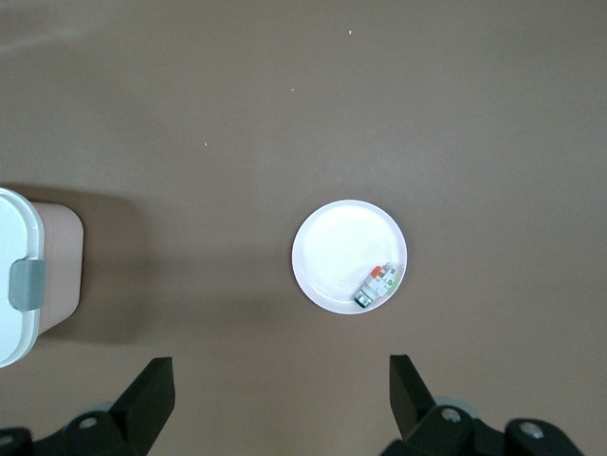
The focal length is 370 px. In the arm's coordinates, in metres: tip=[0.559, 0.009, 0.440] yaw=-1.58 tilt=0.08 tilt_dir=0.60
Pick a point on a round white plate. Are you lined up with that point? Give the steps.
Round white plate: pixel (348, 237)
Where the gripper would land: (309, 252)
Error right in the picture ≈ 0.064 m
Error up in the picture ≈ 0.023 m
Picture right, in the arm's axes = (cos(yaw), sin(yaw)) = (cos(-1.58), sin(-1.58)) = (-0.009, -1.000)
Picture up, in the arm's axes = (-sin(yaw), cos(yaw)) = (1.000, -0.009)
Move = error right · picture right + error up · picture up = 0.064 · (-0.009, -1.000) + 0.023 · (1.000, -0.009) = (0.022, -0.064) m
Target = tip + move = (0.559, 0.009) + (0.022, -0.064) = (0.581, -0.055) m
Distance to move = √(0.022² + (-0.064)²) = 0.068 m
Lined up (within 0.02 m)? 0.068 ≥ 0.02, so no
